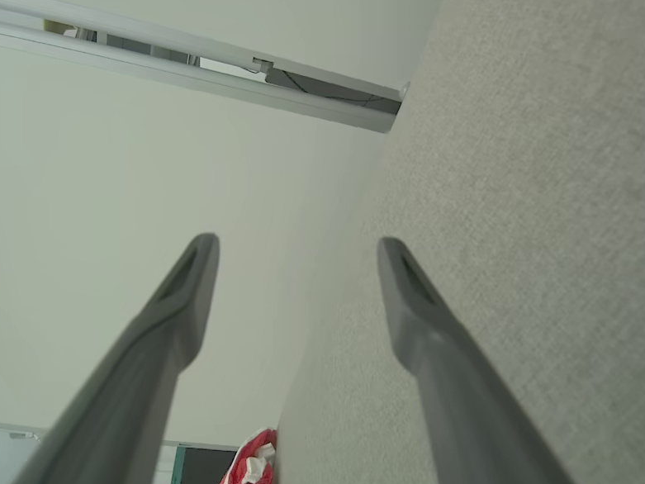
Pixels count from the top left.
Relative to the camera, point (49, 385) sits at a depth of 99.2cm.
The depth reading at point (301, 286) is 90.7cm.
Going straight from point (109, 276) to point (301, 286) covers 41.3cm.
